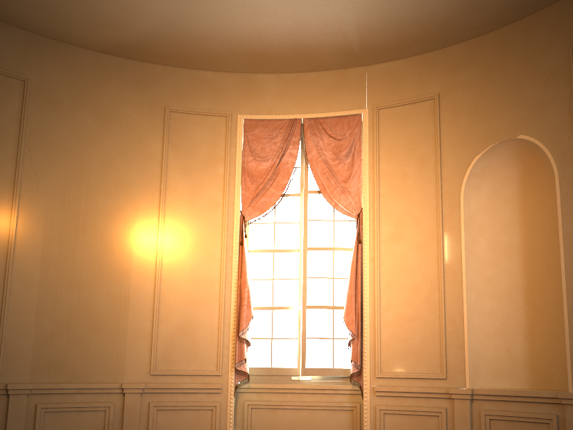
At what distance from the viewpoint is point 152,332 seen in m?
6.14

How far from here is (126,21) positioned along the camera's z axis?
19.8ft

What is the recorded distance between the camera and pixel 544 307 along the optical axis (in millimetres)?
5499

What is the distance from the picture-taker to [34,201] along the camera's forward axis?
5.97 m

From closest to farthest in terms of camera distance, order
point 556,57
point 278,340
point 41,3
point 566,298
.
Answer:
1. point 566,298
2. point 556,57
3. point 41,3
4. point 278,340

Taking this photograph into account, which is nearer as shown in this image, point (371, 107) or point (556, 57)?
point (556, 57)

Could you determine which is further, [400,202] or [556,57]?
[400,202]

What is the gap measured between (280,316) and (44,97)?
321 cm

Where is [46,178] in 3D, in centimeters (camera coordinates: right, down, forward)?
(-231, -34, 607)

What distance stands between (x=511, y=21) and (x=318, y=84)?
6.79 ft

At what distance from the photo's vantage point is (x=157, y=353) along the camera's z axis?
6.12m

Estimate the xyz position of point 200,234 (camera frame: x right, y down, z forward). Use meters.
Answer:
(-0.89, 0.20, 6.49)

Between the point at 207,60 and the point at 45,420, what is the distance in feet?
12.9

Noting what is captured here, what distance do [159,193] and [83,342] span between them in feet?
5.52

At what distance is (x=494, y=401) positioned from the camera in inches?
205

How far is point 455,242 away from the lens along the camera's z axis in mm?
5772

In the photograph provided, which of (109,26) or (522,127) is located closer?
(522,127)

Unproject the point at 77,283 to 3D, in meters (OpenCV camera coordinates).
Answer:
(-2.02, 0.66, 6.01)

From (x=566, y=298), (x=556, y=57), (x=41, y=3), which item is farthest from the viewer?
(x=41, y=3)

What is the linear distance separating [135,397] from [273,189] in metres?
2.52

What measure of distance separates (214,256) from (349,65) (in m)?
2.50

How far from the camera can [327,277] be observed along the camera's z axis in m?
6.43

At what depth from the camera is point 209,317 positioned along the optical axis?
629cm
